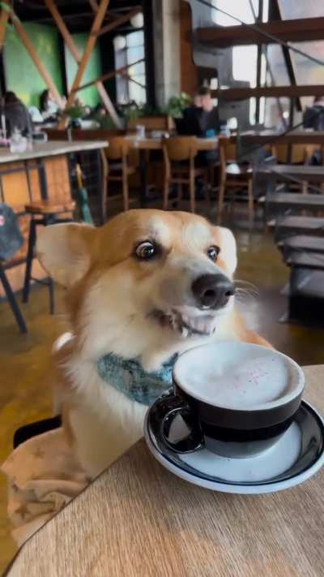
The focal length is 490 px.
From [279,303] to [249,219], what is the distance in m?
2.50

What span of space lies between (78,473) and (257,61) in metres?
3.44

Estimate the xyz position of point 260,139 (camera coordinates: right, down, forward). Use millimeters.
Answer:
(704, -1061, 3504)

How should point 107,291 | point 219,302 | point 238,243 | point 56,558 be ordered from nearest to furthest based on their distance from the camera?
point 56,558
point 219,302
point 107,291
point 238,243

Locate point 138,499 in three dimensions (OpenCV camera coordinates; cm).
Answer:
(-2, 22, 50)

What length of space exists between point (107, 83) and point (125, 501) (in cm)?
1528

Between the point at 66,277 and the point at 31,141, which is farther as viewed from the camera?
the point at 31,141

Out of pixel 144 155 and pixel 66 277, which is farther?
pixel 144 155

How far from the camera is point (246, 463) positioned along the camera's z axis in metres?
0.51

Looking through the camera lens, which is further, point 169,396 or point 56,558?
point 169,396

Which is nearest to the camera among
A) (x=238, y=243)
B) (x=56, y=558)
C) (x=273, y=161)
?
(x=56, y=558)

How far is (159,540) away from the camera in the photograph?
1.50ft

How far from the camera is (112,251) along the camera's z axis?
105 cm

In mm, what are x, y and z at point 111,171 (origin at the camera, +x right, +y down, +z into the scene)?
(-764, -1761, 7391)

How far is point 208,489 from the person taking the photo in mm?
516

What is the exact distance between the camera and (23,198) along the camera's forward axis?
4.03 metres

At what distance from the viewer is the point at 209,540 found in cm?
46

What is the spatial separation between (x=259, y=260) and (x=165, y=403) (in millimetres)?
4147

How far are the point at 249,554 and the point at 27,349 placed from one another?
110 inches

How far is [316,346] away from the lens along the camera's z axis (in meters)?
3.06

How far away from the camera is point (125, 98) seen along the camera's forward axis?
14.3m

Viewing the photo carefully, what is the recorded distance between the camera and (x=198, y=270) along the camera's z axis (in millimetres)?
882

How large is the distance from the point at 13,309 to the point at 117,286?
251 cm
